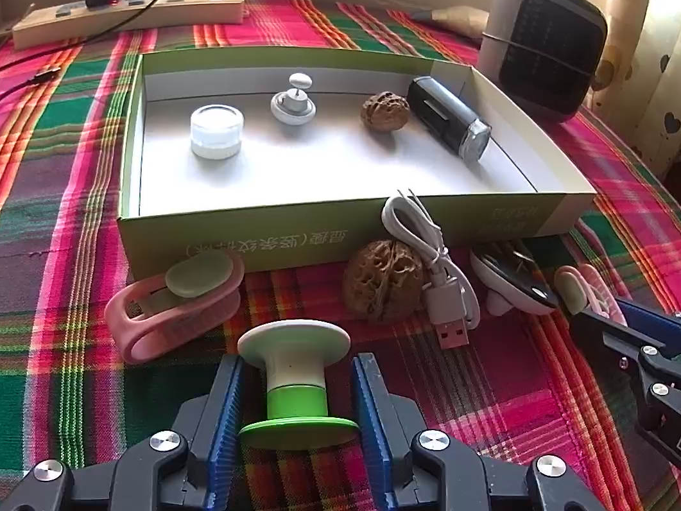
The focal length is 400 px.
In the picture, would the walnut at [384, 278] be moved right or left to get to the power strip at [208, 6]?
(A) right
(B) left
(B) left

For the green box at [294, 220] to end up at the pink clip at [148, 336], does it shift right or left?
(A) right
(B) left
(B) left

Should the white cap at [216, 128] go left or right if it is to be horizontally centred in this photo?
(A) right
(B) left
(A) right

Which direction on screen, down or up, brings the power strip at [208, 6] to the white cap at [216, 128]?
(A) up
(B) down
(B) down

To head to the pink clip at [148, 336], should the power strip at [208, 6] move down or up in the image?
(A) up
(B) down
(B) down

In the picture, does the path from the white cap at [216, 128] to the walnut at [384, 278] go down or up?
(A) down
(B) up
(A) down

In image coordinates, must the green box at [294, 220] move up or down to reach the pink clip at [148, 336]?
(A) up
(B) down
(B) down

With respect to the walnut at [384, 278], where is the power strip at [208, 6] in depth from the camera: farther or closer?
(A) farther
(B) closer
(A) farther

